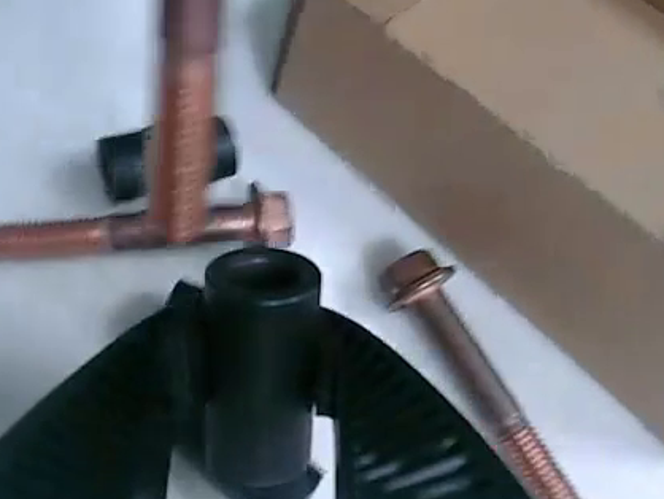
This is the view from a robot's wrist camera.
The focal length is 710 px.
The spot at column 567, row 493 or the spot at column 247, row 48: which one is farther away from the camera?

the spot at column 247, row 48

From this vantage point, how far off is the spot at column 304, row 248? No need to be exact.

0.22 m

Say which is nearer to the lens: the spot at column 575, row 412 or the spot at column 626, row 97.

the spot at column 575, row 412

What depth does the camera see the spot at column 559, row 334 at? No need to be exact.

0.22 m

What distance is the spot at column 604, row 461 from the camera at? No need to be exact.

0.21 m

